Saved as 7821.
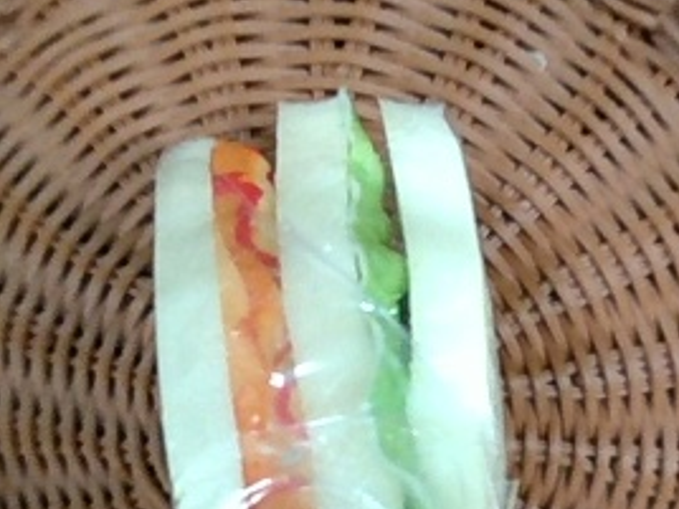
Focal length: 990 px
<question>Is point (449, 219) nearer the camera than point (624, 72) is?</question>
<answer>Yes.</answer>
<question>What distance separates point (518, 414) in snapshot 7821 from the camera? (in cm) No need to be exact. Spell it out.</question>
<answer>Twenty-one centimetres.</answer>
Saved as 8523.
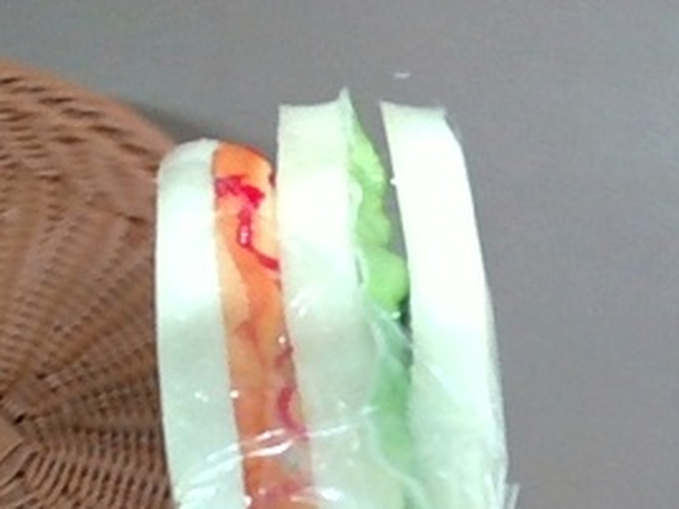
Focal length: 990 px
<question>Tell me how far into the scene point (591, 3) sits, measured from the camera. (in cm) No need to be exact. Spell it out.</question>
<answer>Thirty-nine centimetres.</answer>
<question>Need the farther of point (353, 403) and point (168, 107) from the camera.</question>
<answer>Point (168, 107).</answer>
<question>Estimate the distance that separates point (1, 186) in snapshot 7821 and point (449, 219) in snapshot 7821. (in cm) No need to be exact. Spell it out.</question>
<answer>Eleven centimetres.</answer>
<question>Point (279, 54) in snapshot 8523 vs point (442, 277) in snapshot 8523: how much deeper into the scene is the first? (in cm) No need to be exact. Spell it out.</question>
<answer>Twenty-seven centimetres.</answer>
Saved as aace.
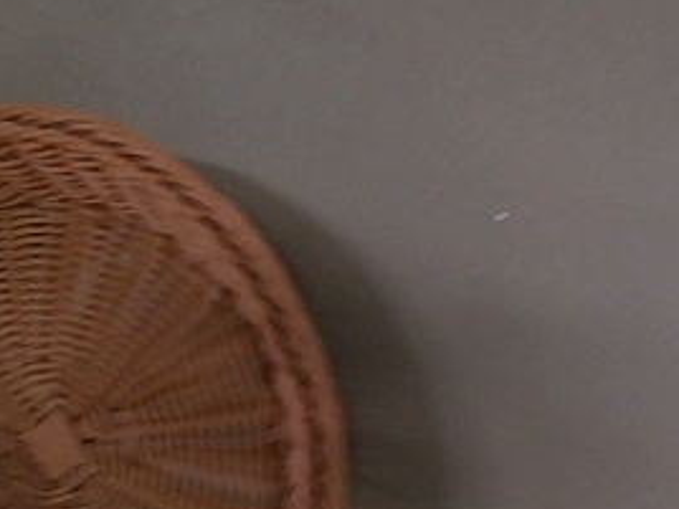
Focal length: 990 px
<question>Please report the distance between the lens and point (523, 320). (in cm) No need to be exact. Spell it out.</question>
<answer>Forty centimetres.</answer>
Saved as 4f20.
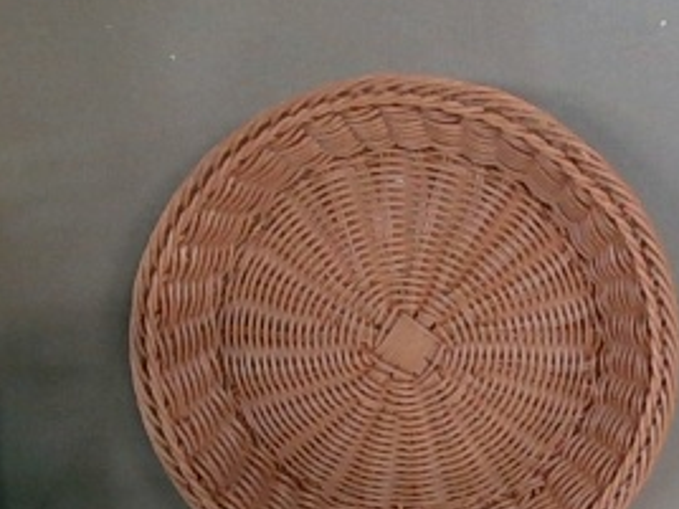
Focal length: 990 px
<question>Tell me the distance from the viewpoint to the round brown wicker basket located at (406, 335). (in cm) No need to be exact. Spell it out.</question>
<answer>Fifty-six centimetres.</answer>
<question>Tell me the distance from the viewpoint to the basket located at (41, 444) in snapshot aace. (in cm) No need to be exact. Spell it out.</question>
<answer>Forty-six centimetres.</answer>
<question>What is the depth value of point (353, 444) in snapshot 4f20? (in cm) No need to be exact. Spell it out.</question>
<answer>Fifty-seven centimetres.</answer>
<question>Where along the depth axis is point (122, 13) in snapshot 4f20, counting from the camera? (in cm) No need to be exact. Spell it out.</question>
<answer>Fifty-seven centimetres.</answer>
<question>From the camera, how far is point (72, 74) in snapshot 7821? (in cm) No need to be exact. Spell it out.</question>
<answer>Twenty-two centimetres.</answer>
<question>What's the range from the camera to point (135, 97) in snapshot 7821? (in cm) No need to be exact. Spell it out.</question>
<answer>Twenty-two centimetres.</answer>
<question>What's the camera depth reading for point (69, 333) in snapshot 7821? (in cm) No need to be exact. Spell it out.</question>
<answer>Twenty-two centimetres.</answer>
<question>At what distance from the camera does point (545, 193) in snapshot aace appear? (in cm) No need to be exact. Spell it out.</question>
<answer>Forty centimetres.</answer>
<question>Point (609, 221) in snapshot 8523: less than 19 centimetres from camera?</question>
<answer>No.</answer>
